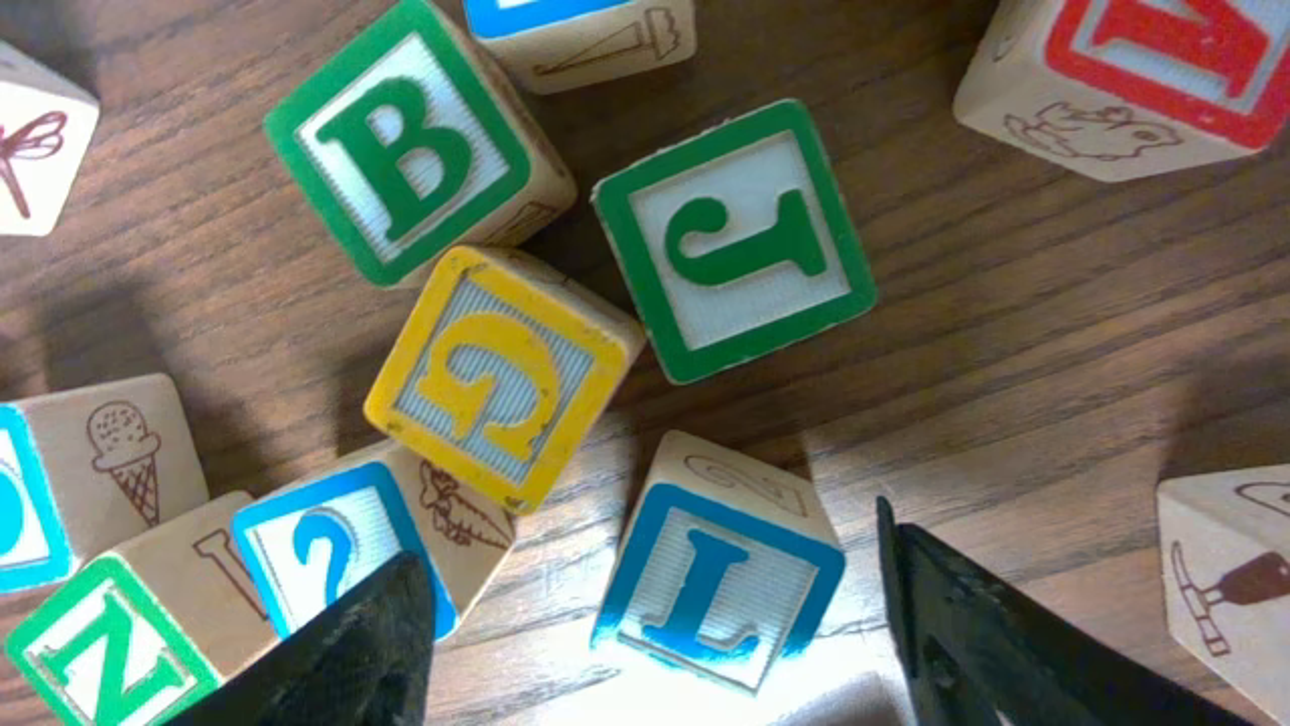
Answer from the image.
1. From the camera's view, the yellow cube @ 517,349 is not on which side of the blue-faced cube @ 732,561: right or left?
Right
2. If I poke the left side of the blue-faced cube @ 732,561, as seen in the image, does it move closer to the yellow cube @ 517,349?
No
